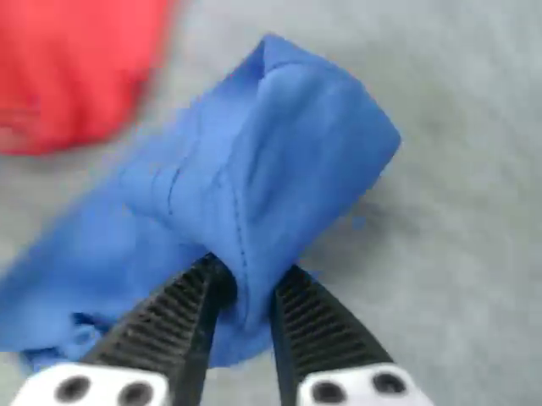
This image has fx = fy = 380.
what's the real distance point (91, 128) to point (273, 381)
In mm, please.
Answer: Approx. 186 mm
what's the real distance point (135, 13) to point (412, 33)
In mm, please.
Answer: Approx. 144 mm
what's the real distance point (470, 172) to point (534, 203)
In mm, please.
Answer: Approx. 36 mm
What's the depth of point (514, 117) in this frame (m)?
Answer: Approx. 0.192 m
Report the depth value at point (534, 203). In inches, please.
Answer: Approx. 7.8 in
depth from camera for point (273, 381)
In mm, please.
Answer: Approx. 237 mm
